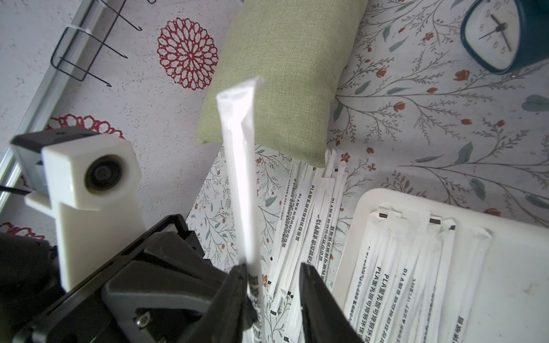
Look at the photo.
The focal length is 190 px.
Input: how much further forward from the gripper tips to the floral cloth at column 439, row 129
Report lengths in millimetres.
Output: 188 millimetres.
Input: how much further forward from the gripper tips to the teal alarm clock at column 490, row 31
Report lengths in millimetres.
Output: 209 millimetres.
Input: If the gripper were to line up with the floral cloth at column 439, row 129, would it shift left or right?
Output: Right.
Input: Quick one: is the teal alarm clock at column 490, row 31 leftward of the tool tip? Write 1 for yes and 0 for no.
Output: 0
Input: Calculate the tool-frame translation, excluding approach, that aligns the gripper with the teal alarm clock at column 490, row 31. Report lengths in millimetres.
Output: Right by 257 millimetres, up by 122 millimetres.
